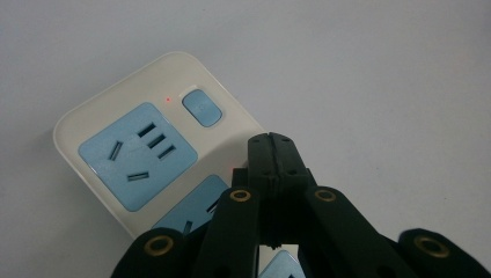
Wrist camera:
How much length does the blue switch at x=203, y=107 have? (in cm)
~1.8 centimetres
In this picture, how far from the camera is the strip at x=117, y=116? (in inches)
~4.0 inches
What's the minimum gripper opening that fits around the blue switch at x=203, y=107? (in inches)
~0.4 inches
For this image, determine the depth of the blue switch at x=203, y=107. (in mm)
~113 millimetres
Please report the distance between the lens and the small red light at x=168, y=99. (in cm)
~11.0 centimetres
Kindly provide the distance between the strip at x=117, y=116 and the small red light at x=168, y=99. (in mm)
~22 millimetres
